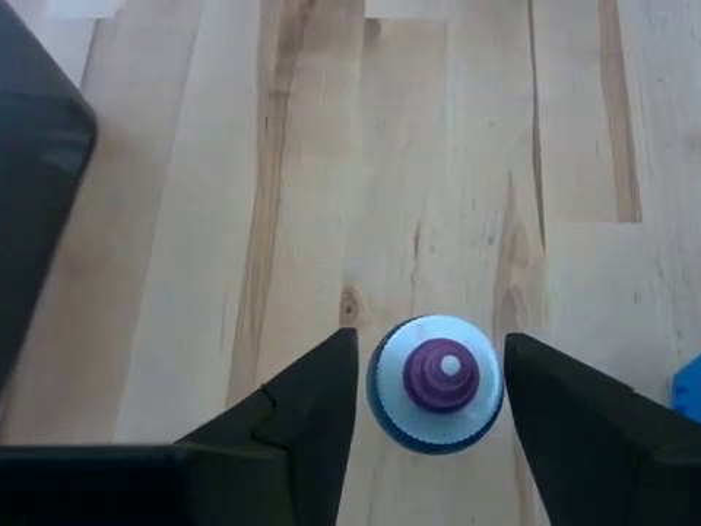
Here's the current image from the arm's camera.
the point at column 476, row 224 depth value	0.208m
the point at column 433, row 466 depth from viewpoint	0.180m
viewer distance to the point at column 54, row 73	0.213m
